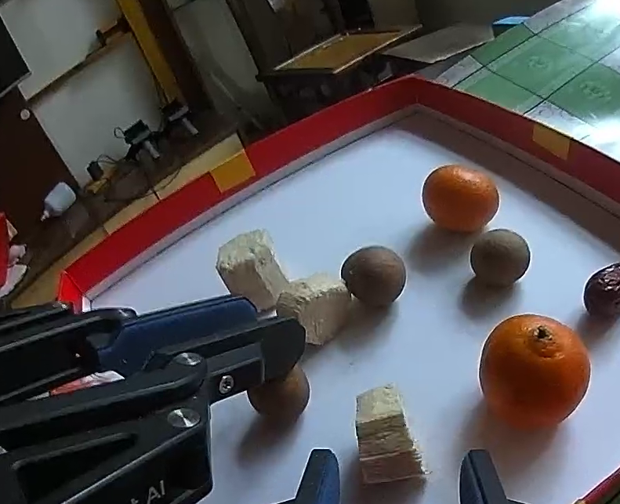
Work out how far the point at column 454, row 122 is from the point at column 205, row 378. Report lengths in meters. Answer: 0.239
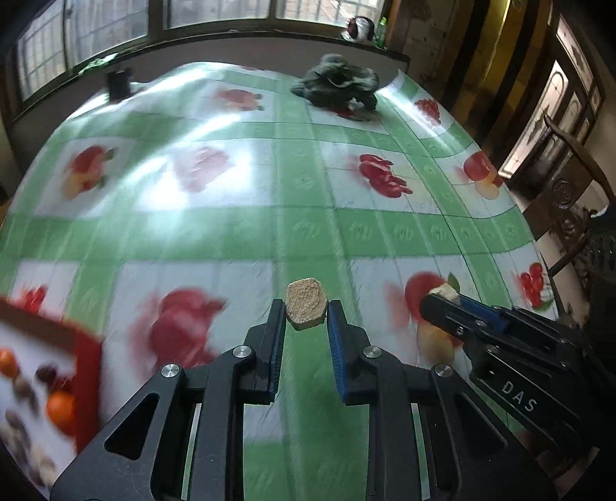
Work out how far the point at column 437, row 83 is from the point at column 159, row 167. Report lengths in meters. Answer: 1.575
